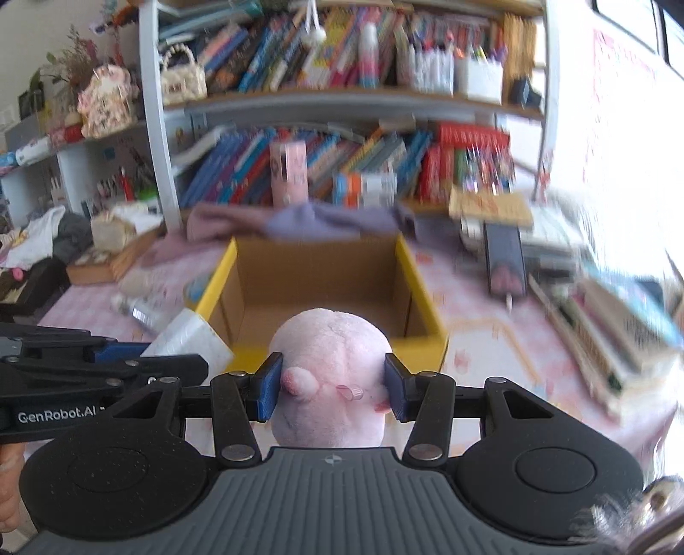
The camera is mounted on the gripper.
(1) Who is nearer to the camera, the pink plush toy located at (328, 375) or the dark phone located at (504, 259)?
Solution: The pink plush toy, it seems.
(2) What's the length of the vector from the pink plush toy located at (328, 375) to the purple cloth located at (324, 219)?
Solution: About 23.0 inches, straight-line.
(3) does the camera sit more than 17 inches from the purple cloth located at (324, 219)
Solution: yes
(4) From this vantage point, how far off is point (73, 181)?
Solution: Maybe 29.3 inches.
(5) Distance, point (73, 181) to the dark phone located at (504, 259)?
Solution: About 47.4 inches, straight-line.
(6) Report the depth value at point (416, 127).
Solution: 30.7 inches.
